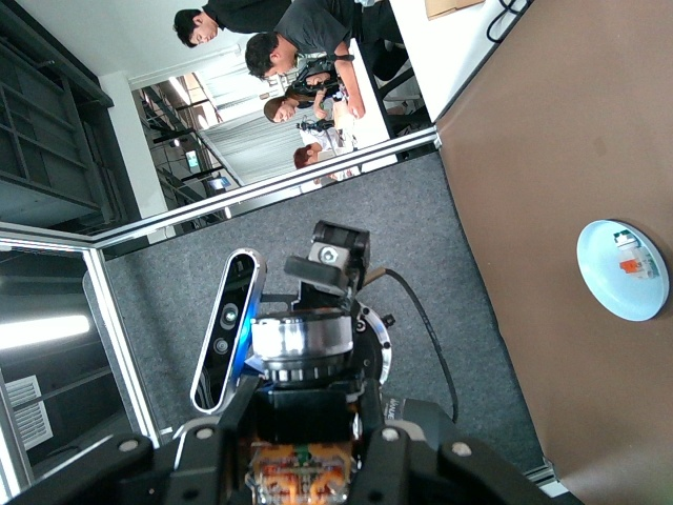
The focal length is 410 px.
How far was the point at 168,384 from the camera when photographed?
136.0 cm

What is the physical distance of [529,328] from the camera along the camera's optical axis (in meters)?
1.13

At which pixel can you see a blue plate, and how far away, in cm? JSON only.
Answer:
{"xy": [621, 271], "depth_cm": 69.7}

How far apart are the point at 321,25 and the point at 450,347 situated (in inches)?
67.00

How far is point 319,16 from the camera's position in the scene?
205.6cm

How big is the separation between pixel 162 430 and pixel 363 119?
1.80m

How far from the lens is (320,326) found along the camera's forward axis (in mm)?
148

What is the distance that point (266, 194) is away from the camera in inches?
52.71

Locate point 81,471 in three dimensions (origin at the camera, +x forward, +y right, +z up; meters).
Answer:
(0.100, -0.064, -0.054)

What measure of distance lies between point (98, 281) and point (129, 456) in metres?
1.38

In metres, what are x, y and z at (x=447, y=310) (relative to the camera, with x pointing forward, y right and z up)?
(1.356, 0.361, -0.189)

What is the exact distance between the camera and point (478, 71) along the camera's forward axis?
37.50 inches

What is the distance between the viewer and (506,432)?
1.32m

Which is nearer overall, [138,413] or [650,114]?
[650,114]

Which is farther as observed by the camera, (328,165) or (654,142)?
(328,165)

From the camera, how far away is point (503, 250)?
1135 millimetres

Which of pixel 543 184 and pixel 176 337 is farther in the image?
pixel 176 337

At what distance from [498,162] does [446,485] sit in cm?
101.0
